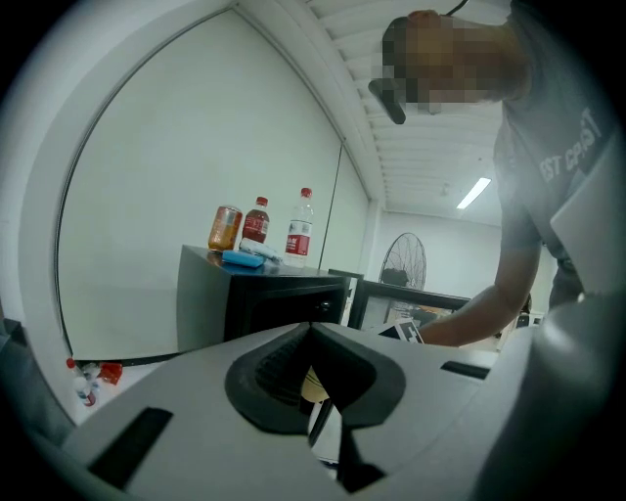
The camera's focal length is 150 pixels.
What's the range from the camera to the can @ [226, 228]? 323 millimeters
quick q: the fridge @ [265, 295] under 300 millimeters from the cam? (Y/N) Y
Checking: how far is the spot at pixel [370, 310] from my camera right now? 413 millimeters
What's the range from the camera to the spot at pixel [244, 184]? 730 millimeters
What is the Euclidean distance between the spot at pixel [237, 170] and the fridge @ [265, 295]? 768 millimeters
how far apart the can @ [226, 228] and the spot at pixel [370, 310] 458 millimeters
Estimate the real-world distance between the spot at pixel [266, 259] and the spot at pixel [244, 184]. 656 millimeters
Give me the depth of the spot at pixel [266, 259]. 279 millimeters
